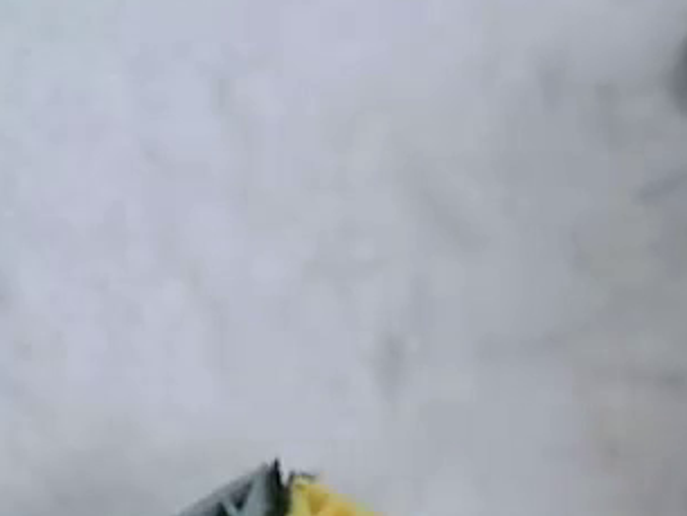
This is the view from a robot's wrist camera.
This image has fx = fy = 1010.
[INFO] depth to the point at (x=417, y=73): 7.9 inches
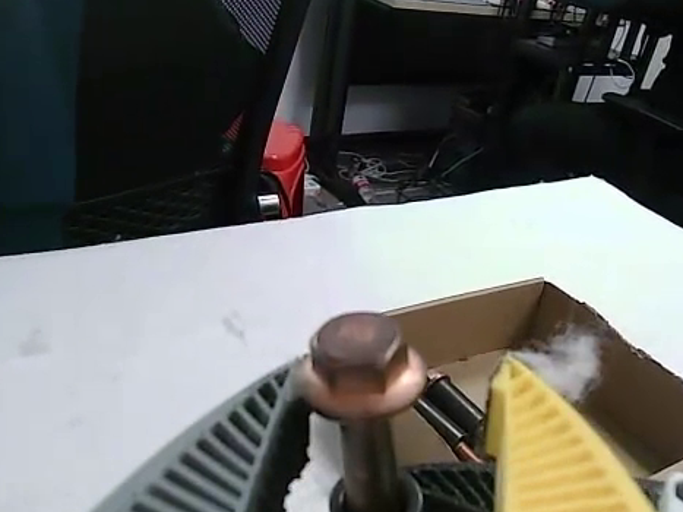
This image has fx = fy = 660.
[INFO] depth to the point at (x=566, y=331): 16.0 inches
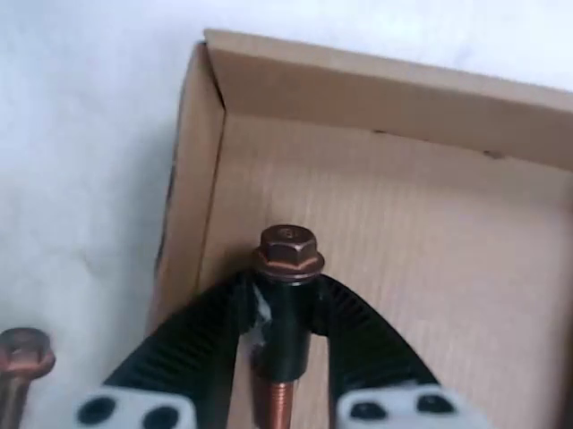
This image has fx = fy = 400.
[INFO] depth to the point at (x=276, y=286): 4.6 inches
